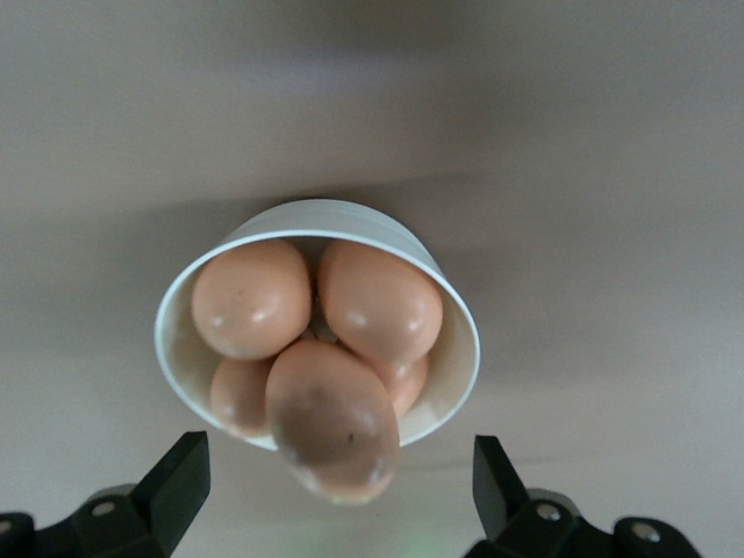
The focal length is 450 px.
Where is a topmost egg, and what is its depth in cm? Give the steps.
Location: (330, 419)
Edges: (295, 345), (368, 499)
Size in the image = √((368 − 295)² + (499 − 345)²) = 170 px
Actual size ≈ 5.8 cm
Depth = focal length × actual size ÷ size in the image = 450 × 5.8 ÷ 170 = 15.4 cm
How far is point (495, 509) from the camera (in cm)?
12.0
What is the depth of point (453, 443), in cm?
27.5
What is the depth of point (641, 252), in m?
0.194
